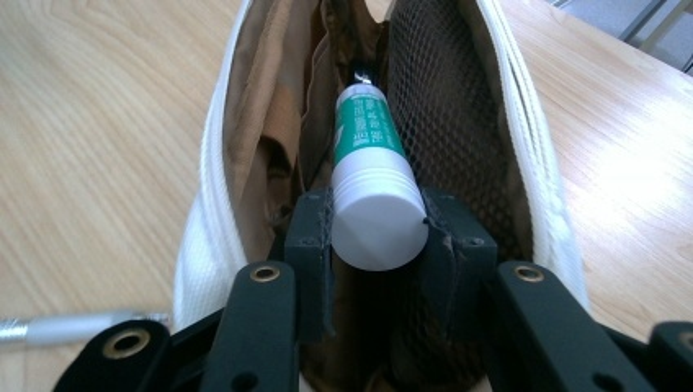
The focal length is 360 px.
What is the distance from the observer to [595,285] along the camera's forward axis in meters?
0.19

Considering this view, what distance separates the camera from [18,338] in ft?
0.47

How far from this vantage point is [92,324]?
0.14 meters

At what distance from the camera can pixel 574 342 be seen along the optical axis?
2.09 inches

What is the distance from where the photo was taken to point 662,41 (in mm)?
1387

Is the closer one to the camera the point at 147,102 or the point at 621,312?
the point at 621,312

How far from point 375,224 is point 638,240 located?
200 mm

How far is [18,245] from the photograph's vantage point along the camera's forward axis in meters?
0.17

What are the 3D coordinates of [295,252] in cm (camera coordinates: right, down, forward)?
(-1.0, 1.2, 7.3)

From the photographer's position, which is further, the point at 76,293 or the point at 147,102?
the point at 147,102

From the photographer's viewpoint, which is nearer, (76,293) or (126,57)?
(76,293)

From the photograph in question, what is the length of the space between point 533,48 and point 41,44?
0.38 meters

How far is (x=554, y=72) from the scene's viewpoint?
0.940ft

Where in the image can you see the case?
[218, 187]

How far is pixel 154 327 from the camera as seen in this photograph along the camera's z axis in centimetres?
5.9

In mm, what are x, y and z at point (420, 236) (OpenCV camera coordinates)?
(19, 10, 91)

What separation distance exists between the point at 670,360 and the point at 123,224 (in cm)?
20.6

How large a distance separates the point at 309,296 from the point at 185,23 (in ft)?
0.92
